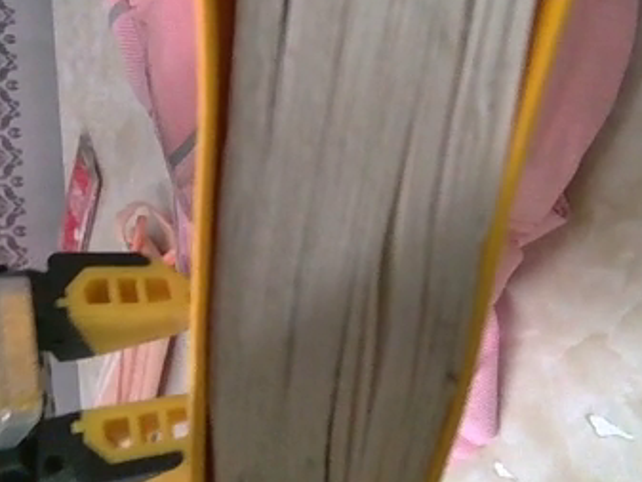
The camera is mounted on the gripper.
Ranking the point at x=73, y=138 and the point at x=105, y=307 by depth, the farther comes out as the point at x=73, y=138.
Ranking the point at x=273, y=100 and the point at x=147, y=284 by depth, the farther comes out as the point at x=147, y=284.
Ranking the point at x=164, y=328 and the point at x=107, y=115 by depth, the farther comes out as the point at x=107, y=115.
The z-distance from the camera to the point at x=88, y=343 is 11.2 inches.
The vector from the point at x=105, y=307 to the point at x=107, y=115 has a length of 18.0 inches.
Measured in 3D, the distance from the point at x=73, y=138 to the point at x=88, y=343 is 22.0 inches.
